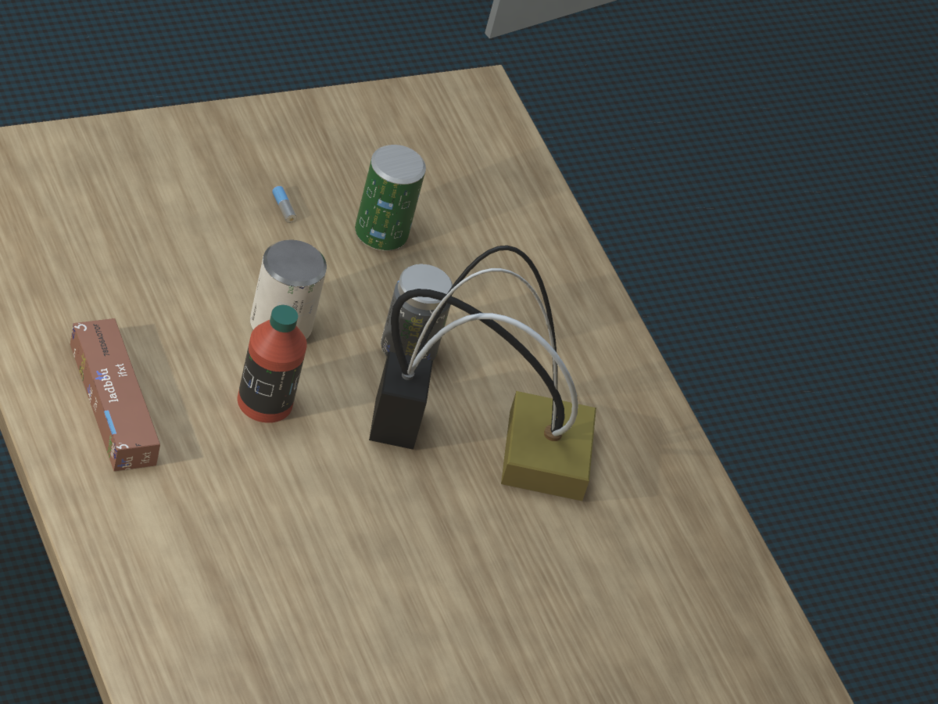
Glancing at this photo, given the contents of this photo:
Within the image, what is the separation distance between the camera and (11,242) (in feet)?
11.958

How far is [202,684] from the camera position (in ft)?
10.727

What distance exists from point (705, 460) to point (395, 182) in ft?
1.605

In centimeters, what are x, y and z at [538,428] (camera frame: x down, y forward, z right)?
(8.7, 355.8, 8.0)

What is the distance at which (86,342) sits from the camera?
3.512m

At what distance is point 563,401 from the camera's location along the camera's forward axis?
359.4 cm

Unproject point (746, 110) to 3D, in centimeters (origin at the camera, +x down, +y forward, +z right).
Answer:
(-39.6, 509.8, 45.4)

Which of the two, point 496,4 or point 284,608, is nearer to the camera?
point 284,608

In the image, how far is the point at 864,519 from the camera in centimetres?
453.3

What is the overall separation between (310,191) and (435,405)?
36.1 cm

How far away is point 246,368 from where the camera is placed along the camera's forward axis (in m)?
3.498

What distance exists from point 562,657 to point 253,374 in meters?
0.472

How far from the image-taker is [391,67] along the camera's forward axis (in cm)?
499.6

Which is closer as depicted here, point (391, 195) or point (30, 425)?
point (30, 425)

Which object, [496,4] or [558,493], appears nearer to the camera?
[558,493]

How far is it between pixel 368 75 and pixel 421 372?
1532 millimetres

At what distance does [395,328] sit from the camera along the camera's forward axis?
3455 millimetres
